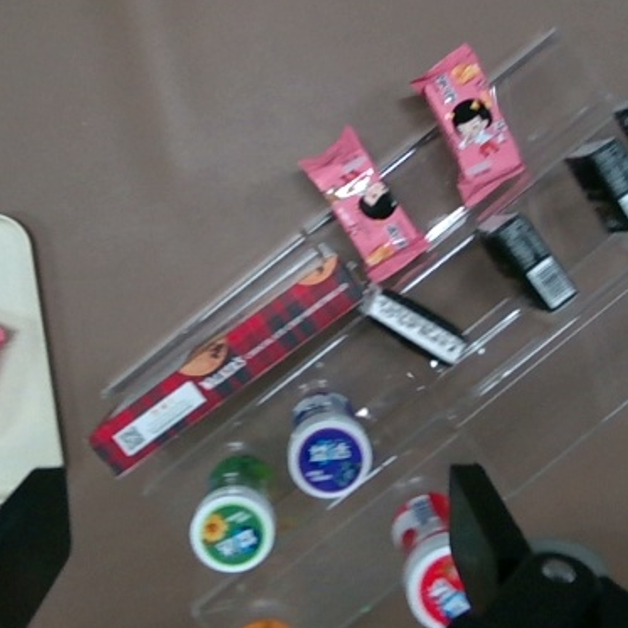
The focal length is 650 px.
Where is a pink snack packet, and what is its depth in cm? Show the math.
Pixel: (377, 226)
Edge pixels: (326, 151), (403, 266)
Span in pixels = √((403 − 326)² + (266 − 151)²) = 138 px
Physical span ≈ 11.5 cm
Depth = focal length × physical span / span in pixels = 650 × 11.5 / 138 = 54.2 cm
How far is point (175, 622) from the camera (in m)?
0.612
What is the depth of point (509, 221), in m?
0.458
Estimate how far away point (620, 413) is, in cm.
61.3
